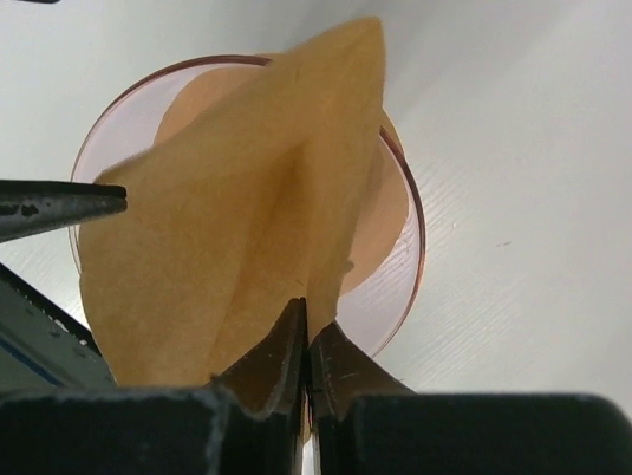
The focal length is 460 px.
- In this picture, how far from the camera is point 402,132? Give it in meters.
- 0.339 meters or so.
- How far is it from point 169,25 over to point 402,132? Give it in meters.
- I'd say 0.181 meters.
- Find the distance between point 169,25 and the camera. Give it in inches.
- 12.8 inches, roughly.
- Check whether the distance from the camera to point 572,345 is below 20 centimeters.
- No.
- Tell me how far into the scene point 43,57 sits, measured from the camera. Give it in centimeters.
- 33.7 centimeters.
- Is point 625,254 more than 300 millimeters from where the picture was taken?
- Yes.
